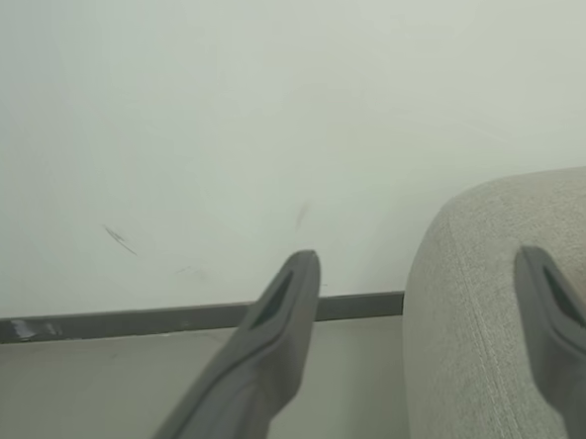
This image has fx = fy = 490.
**Question:** What's the distance from my viewpoint to pixel x=433, y=152?
**Answer:** around 65.1 cm

**Question:** What's the distance from my viewpoint to the grey seat seen at x=489, y=407?
**Answer:** around 22.5 cm

**Question:** Please report the distance between the lens and the dark baseboard seen at x=152, y=319.
**Answer:** around 84.4 cm

**Question:** From this vantage point, how far off is pixel x=329, y=219?
**Answer:** around 72.2 cm

**Question:** Report the depth value at pixel x=181, y=308.
**Answer:** around 82.8 cm

**Question:** What's the distance from my viewpoint to pixel x=521, y=128?
**Answer:** around 61.5 cm

